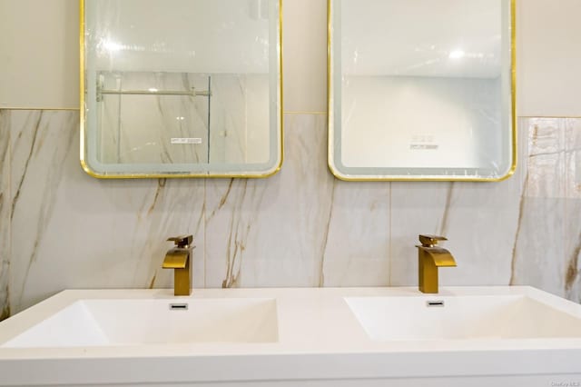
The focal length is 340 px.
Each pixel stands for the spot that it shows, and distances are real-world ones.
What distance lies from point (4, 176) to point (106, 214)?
0.30m

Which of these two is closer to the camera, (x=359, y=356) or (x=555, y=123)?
(x=359, y=356)

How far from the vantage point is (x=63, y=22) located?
1.00 meters

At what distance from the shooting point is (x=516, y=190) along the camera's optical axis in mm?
1065

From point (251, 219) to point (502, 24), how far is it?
0.96 metres

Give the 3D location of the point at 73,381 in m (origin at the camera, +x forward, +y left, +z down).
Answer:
(0.58, 0.36, 0.31)

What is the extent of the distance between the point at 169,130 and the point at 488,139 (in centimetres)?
95

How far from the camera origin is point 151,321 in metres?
0.90

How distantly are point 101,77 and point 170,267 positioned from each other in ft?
1.92

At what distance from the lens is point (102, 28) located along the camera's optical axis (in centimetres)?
99

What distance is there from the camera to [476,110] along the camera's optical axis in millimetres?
1038

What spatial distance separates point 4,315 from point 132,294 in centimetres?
39

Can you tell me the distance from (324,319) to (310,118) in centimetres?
58

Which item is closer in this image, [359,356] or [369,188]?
[359,356]

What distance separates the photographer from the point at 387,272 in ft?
3.41

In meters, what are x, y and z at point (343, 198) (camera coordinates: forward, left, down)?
(1.04, -0.16, 0.02)

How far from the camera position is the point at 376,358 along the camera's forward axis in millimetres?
595

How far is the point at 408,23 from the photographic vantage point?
102cm

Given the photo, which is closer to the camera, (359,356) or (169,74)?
(359,356)

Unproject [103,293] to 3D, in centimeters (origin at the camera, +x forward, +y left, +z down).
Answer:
(96, 53, 28)

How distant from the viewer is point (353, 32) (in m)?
1.02
